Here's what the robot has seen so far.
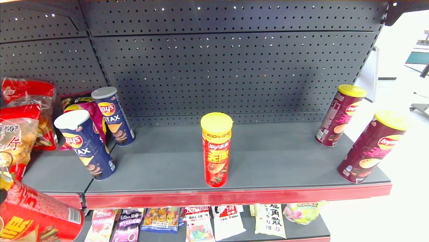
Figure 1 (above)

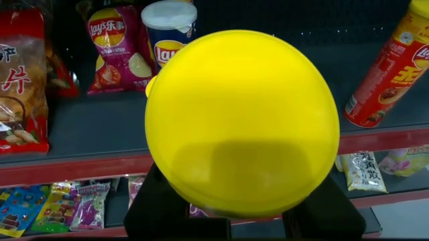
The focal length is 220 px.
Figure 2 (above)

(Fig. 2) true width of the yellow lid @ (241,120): 6.3 cm
